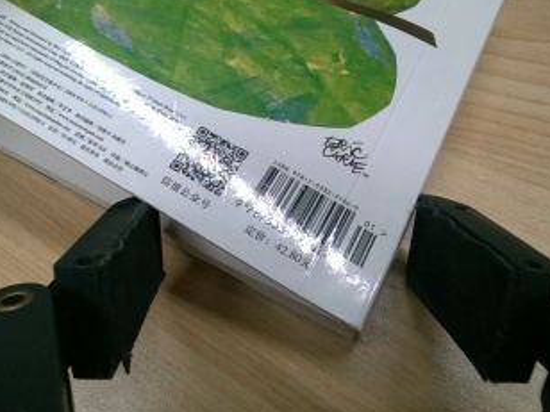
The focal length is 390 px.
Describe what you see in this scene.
A white book with a large green painted shape on its cover lies on a light wood-grain surface. Printed text, a QR code and a barcode are visible on it, and light is glaring off the glossy cover. Two dark gripper jaws reach in from the left and right, near one of the book's corners.
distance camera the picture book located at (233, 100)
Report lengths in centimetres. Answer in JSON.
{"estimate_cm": 10.8}
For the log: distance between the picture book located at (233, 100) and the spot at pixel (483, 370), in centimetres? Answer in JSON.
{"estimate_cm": 8.5}
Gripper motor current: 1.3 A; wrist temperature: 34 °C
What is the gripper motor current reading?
The gripper motor current is 1.3 A.
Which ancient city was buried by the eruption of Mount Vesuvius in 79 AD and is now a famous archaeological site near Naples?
Pompeii was buried by the eruption of Mount Vesuvius in 79 AD.
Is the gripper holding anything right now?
No, its jaws are open on either side of the corner of an item and don't appear to be gripping it.
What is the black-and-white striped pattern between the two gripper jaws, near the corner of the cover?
It is a printed barcode.
